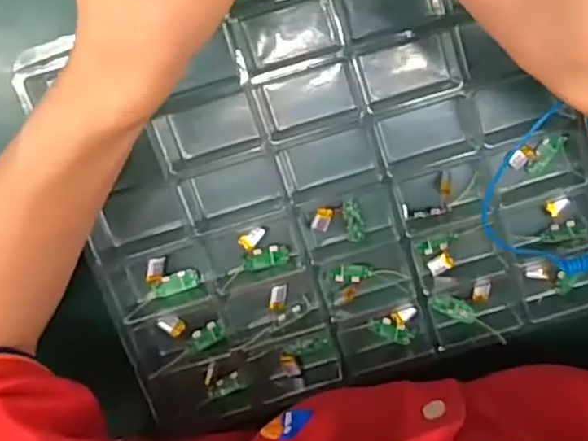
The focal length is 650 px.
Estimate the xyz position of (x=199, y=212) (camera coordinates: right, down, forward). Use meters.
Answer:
(-0.054, -0.005, 0.396)

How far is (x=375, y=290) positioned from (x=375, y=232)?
0.035 metres

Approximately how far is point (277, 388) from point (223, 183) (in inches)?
5.31

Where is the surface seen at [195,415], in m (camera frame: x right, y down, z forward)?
(-0.058, 0.120, 0.421)

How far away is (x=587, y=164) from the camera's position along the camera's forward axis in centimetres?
36.2

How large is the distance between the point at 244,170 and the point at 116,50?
0.173m

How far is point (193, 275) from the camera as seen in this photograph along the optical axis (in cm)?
40.5

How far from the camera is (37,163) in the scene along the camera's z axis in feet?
0.853

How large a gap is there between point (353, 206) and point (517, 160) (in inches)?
4.06

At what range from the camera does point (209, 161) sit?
38.5 centimetres

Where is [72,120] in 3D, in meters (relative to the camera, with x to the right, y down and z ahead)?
(-0.078, -0.036, 0.244)

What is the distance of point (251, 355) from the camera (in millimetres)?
402

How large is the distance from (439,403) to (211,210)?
0.563 ft

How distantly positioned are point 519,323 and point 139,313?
0.756ft

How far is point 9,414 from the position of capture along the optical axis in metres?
0.306

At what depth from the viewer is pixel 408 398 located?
34.5 centimetres

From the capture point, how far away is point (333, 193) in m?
0.389

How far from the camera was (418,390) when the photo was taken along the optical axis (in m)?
0.352
